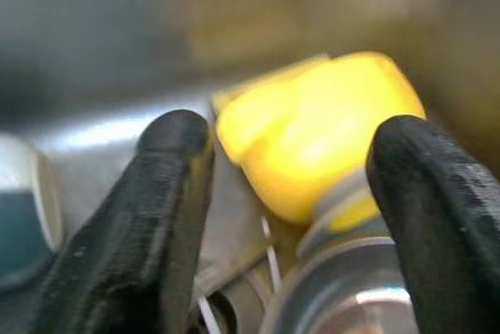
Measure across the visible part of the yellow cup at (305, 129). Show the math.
Real size ≈ 9.9 cm
Endpoints: (245, 175), (394, 63)
Apparent size = sqrt((394 - 245)^2 + (175 - 63)^2) = 186 px
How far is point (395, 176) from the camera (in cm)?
8.9
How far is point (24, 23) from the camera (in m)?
0.25
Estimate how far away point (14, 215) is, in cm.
21.1
